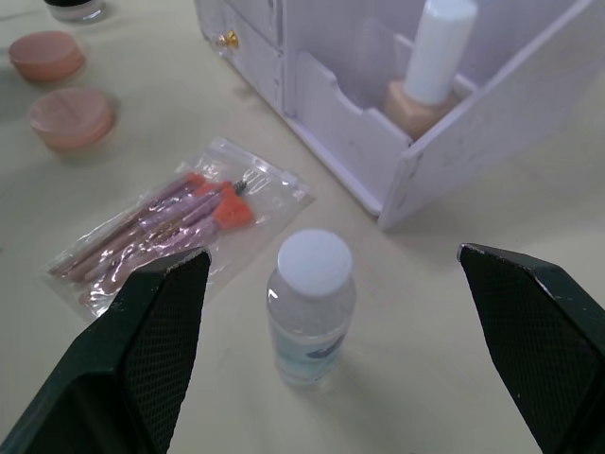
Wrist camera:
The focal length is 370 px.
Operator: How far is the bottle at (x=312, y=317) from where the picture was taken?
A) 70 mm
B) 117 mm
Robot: B)
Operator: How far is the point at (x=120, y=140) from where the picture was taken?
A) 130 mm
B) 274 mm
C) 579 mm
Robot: B)
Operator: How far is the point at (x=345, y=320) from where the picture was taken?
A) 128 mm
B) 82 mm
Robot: A)
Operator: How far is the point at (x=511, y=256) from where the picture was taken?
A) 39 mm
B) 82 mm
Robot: B)
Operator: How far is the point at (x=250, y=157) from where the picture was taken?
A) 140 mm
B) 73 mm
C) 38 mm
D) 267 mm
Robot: D)
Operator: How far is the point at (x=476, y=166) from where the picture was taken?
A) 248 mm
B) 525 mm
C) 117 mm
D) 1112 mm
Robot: A)
